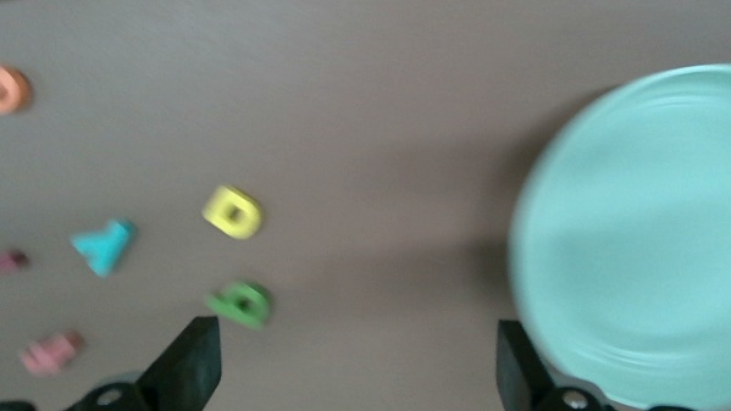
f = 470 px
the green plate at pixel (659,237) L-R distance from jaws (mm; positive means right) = +168
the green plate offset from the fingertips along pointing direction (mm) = 111
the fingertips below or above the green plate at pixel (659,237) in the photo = below
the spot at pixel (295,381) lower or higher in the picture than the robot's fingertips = lower
